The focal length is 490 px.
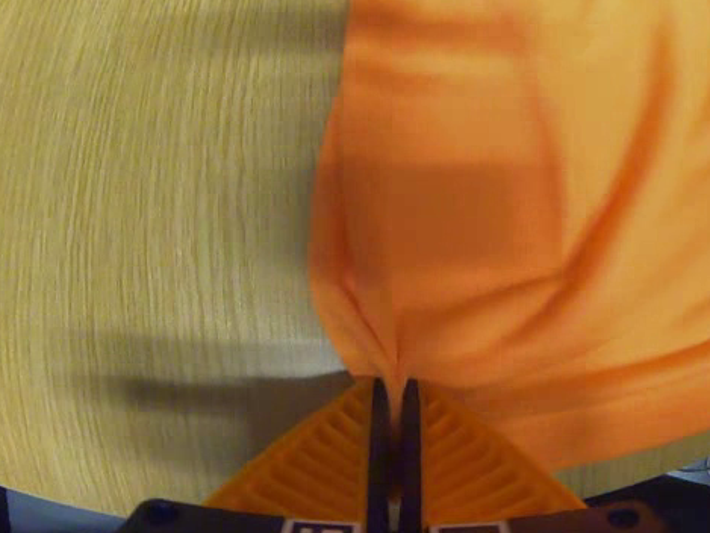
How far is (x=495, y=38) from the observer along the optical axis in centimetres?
17.8

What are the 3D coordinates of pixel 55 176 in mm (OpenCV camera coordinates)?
(-127, -37, 172)

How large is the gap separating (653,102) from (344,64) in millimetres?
138

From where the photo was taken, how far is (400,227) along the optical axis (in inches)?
6.73

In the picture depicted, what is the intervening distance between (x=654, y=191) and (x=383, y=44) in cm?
13.2

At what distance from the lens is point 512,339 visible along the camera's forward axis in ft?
0.543

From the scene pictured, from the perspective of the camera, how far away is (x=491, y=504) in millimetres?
96

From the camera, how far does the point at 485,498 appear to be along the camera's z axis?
98 millimetres

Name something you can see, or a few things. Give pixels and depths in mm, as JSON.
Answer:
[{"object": "orange polo shirt", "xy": [589, 106], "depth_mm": 175}, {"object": "wooden table", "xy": [74, 121], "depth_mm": 174}]

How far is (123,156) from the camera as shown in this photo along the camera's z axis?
173mm

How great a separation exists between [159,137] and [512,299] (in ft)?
0.496

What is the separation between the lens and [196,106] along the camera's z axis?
0.574 feet

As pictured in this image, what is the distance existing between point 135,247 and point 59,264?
0.037 metres

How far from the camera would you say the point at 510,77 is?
6.95 inches

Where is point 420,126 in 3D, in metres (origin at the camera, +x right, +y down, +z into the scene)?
(0.024, -0.060, 0.174)
